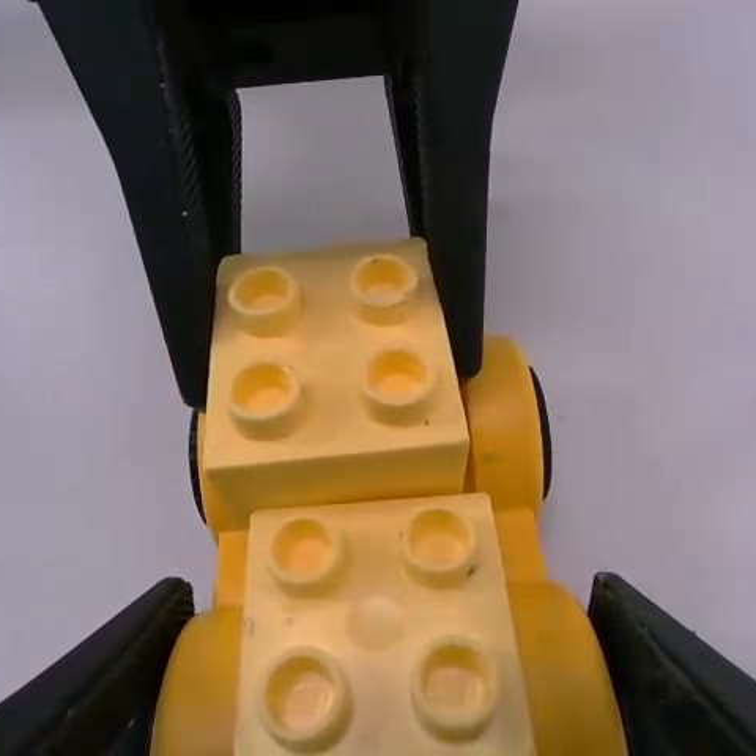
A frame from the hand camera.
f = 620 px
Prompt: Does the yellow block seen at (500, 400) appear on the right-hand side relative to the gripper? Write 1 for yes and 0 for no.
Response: 1

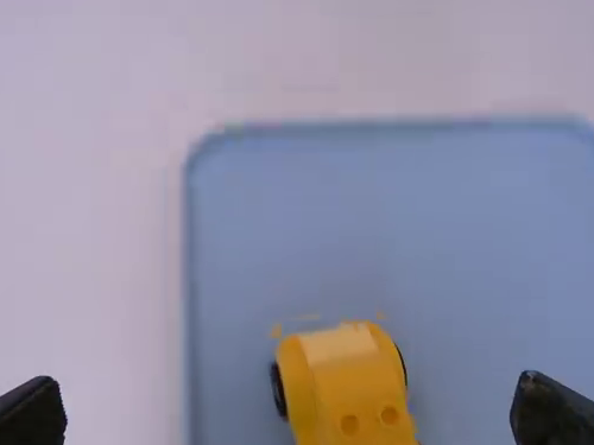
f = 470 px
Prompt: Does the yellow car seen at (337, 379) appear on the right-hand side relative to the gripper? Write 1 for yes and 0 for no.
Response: 1

